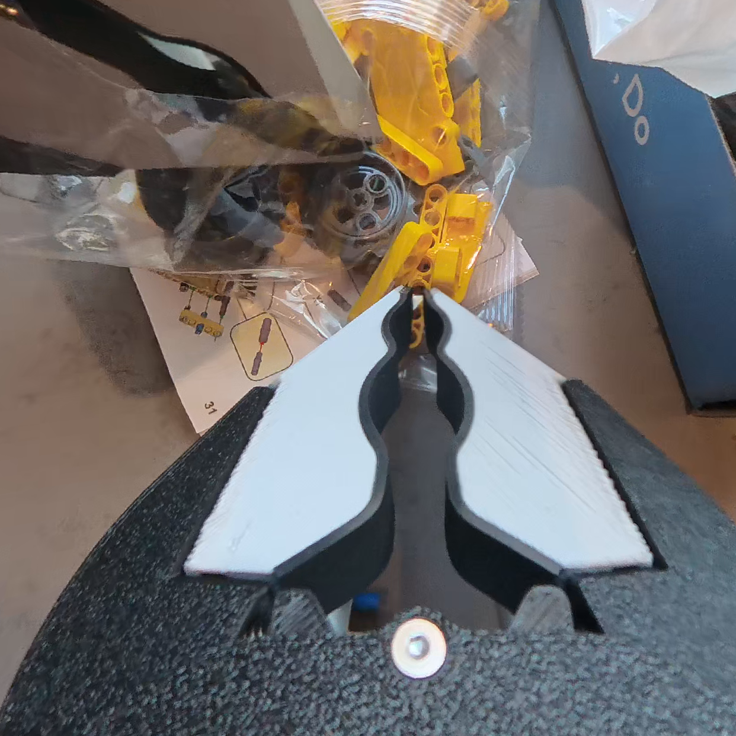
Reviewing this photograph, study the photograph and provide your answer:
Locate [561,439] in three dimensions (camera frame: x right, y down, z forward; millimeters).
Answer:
(35, 12, 81)

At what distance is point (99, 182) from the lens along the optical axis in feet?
0.43

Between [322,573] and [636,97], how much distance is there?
0.513 feet

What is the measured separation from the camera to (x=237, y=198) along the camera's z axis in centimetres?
14.4

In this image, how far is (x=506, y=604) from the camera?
0.242ft

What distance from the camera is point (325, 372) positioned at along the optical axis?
10.2 centimetres

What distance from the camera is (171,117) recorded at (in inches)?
4.11

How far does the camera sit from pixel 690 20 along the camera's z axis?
0.226ft

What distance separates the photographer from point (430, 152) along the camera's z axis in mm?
142

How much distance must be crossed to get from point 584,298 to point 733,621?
4.75 inches

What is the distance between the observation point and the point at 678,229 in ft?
0.42

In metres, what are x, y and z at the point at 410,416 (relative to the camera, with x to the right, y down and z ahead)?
(0.016, 0.015, 0.158)

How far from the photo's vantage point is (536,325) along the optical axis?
6.22 inches

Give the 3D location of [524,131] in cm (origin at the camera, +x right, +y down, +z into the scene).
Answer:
(5.5, -8.1, 15.4)
